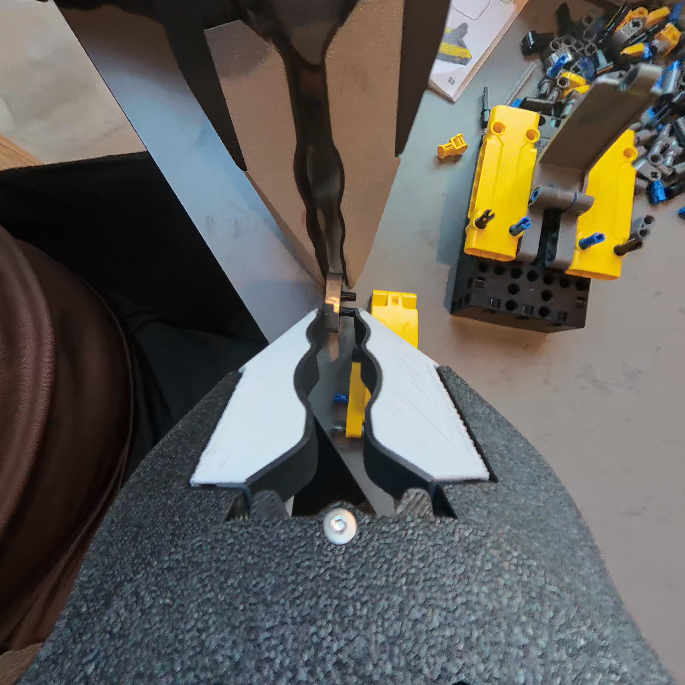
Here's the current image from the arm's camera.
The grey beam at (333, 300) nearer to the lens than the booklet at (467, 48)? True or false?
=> true
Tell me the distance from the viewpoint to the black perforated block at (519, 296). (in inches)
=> ~5.4 in
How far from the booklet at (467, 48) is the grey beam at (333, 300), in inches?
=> ~7.0 in
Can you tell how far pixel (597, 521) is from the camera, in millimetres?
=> ~152 mm
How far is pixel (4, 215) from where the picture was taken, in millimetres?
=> ~272 mm
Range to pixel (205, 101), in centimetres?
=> ~10.5 cm
